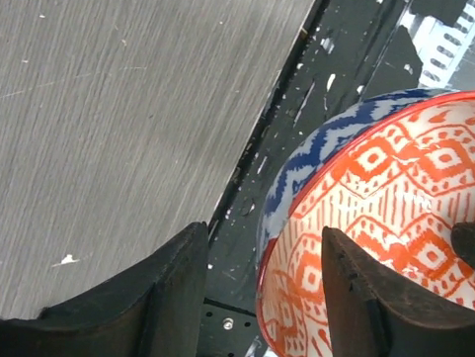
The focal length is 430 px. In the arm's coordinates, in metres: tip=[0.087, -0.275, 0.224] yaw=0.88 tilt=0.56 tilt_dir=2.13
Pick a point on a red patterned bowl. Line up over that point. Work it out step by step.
Red patterned bowl: pixel (460, 160)
Going straight down, the gripper lands at: (217, 113)
Gap right in the picture ~ 0.082 m
Gap up in the picture ~ 0.016 m (as if seen from straight overhead; perspective puts the point's pixel below the landing spot)
Picture right, in the arm's axes = (cos(yaw), sin(yaw)) = (cos(0.88), sin(0.88)) = (0.637, 0.771)
Picture up, in the arm's axes = (-sin(yaw), cos(yaw)) = (-0.771, 0.637)
Move = gap right * picture right + gap up * picture up = 0.082 * (0.637, 0.771) + 0.016 * (-0.771, 0.637) = (0.040, 0.073) m
New position = tip + move = (0.087, -0.275) + (0.040, 0.073) = (0.127, -0.202) m
Distance to move = sqrt(0.040**2 + 0.073**2) = 0.083 m
Lined up before the move (within 0.02 m)? 0.083 >= 0.02, so no
